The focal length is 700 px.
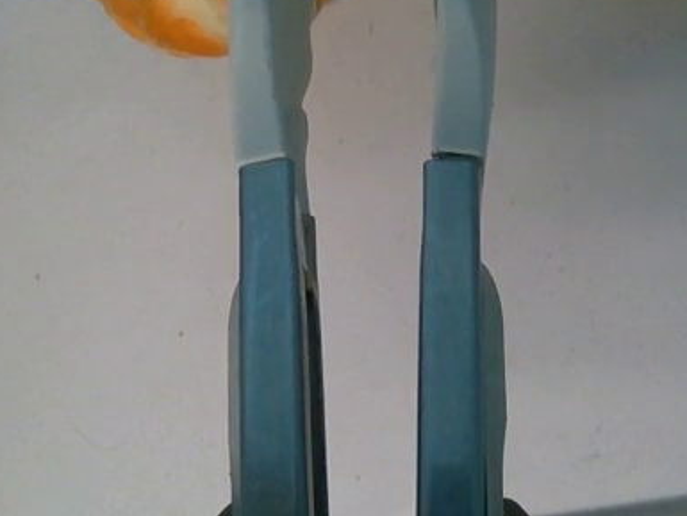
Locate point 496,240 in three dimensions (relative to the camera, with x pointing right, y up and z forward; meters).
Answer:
(0.041, 0.005, 0.184)

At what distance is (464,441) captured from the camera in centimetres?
7.5

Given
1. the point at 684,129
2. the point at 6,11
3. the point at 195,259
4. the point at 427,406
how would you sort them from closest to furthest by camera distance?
the point at 427,406 < the point at 684,129 < the point at 195,259 < the point at 6,11

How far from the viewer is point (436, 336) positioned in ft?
0.254

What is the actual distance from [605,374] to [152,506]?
167 mm

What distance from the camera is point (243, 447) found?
7.6 cm

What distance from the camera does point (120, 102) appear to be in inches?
9.26

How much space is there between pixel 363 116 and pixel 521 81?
0.044 metres

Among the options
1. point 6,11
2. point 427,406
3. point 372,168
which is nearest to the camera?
point 427,406

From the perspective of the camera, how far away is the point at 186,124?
0.735 feet

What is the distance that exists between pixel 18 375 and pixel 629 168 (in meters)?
0.233

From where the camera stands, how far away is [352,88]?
7.79 inches

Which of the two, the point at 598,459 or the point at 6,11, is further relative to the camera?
the point at 6,11

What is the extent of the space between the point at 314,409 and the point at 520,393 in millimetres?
119

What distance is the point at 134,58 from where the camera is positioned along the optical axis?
23.0 cm

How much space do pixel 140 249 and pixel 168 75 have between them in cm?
5.8

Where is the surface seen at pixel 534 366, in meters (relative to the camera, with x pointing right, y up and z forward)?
(0.051, -0.029, 0.183)

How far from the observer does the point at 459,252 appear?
0.078m

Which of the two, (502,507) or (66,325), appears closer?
(502,507)

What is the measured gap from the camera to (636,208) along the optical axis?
0.553 feet

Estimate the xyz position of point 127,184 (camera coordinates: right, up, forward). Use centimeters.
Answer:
(-7.2, 2.4, 23.8)

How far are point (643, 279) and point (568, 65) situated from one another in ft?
0.182

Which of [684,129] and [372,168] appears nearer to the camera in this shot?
[684,129]
